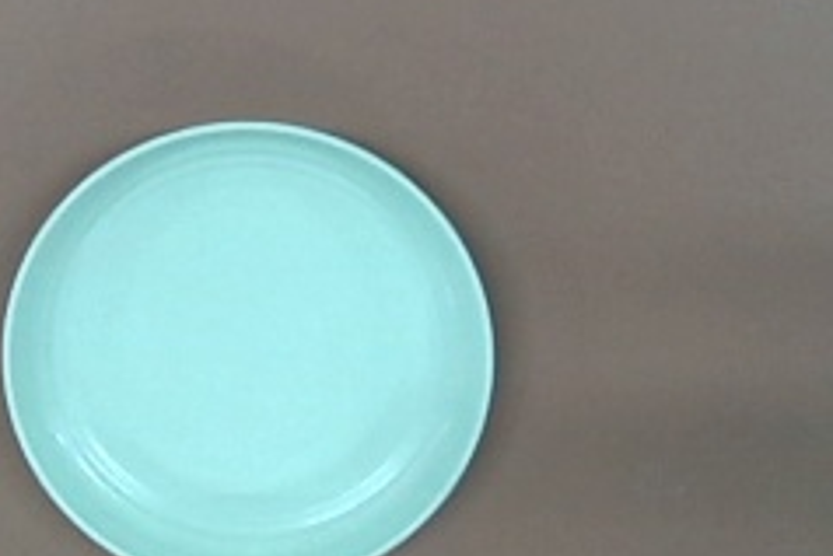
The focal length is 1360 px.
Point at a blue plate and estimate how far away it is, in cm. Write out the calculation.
Location: (250, 333)
Endpoints: (5, 356), (491, 356)
Size in the image = 491 − 5 = 486 px
Physical size ≈ 19.7 cm
Depth = focal length × physical size / size in the image = 1360 × 19.7 / 486 = 55.1 cm
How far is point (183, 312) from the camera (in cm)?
56.3
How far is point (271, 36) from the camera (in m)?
0.547
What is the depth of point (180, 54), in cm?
54.9
